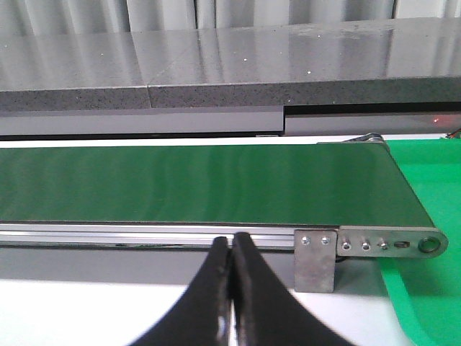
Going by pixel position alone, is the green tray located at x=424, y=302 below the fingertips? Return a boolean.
True
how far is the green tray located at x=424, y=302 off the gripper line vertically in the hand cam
140 mm down
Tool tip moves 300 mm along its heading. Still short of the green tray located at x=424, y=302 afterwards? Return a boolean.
False
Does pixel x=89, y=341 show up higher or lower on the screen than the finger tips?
Lower
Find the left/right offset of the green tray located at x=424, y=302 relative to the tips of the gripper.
159 mm right
